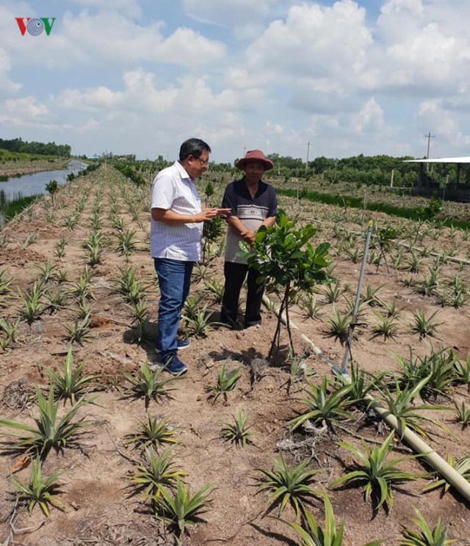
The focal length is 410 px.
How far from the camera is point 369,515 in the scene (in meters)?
2.26

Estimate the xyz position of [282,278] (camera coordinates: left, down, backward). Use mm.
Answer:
(-381, 44, -3301)

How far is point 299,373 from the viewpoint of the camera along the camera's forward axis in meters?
3.50

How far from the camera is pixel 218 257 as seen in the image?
7875 millimetres

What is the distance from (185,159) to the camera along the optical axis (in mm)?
3342

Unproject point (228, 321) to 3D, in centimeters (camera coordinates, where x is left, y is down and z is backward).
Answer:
(7, 53, -452)

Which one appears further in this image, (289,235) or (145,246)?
(145,246)

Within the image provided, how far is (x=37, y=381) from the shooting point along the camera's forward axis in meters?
3.36

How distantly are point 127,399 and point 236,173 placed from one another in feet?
163

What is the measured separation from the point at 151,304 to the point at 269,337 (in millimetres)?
1775

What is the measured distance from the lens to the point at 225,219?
4.03 m

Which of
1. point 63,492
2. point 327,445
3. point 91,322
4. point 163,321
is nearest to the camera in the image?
point 63,492

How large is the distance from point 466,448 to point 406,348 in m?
1.61

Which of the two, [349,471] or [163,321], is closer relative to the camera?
[349,471]

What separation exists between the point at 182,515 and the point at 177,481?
24 cm

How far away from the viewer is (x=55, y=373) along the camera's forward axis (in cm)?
339

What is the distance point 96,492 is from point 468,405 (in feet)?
9.42

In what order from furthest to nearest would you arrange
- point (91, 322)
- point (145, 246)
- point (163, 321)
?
1. point (145, 246)
2. point (91, 322)
3. point (163, 321)

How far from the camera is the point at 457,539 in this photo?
213 centimetres

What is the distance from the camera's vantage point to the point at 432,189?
27.2 metres

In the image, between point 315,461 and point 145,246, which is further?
point 145,246

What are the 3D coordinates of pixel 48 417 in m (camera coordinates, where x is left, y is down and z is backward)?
(1.19, 0.93, -2.64)

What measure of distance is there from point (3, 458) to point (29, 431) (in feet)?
0.69
